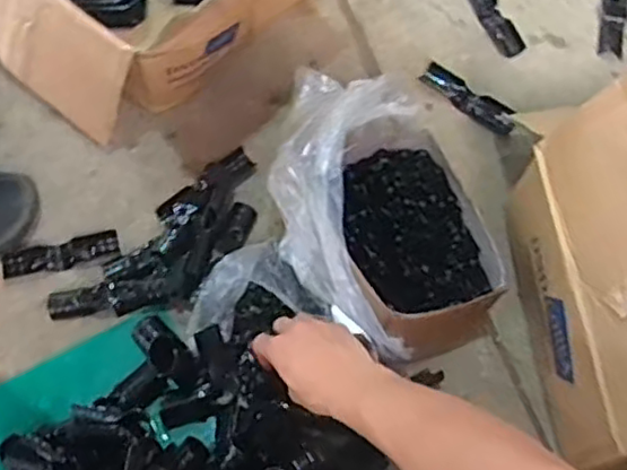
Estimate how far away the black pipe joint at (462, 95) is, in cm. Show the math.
Endpoints: (423, 72), (514, 129)
True size ≈ 13.3 cm
Apparent size = √((514 − 423)² + (129 − 72)²) = 107 px
Focal length ≈ 730 px
Depth = focal length × true size / apparent size = 730 × 13.3 / 107 = 90.7 cm
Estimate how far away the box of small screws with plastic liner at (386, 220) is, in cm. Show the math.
Endpoints: (303, 76), (452, 352)
True size ≈ 33.4 cm
Apparent size = √((452 − 303)² + (352 − 76)²) = 314 px
Depth = focal length × true size / apparent size = 730 × 33.4 / 314 = 77.6 cm
